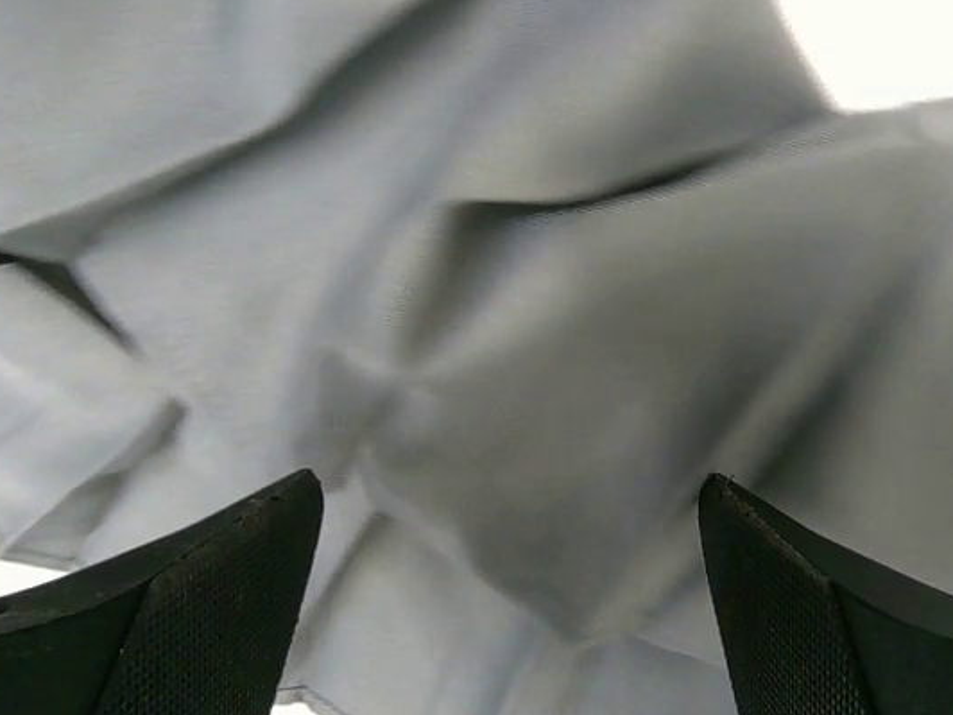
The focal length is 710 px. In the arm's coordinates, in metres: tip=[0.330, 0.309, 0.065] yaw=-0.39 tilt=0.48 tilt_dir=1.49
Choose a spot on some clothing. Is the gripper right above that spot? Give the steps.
Clothing: pixel (301, 151)
Spot straight below the gripper: (523, 446)
Error right in the picture ~ -0.051 m
Error up in the picture ~ 0.064 m
Picture right, in the arm's axes = (cos(yaw), sin(yaw)) = (cos(-0.39), sin(-0.39)) = (0.925, -0.380)
Picture up, in the arm's axes = (-sin(yaw), cos(yaw)) = (0.380, 0.925)
Move = error right * picture right + error up * picture up = -0.051 * (0.925, -0.380) + 0.064 * (0.380, 0.925) = (-0.023, 0.079) m
New position = tip + move = (0.330, 0.309) + (-0.023, 0.079) = (0.307, 0.388) m
Length of the move = sqrt((-0.023)**2 + 0.079**2) = 0.082 m
Lined up (within 0.02 m)? 0.082 >= 0.02, so no
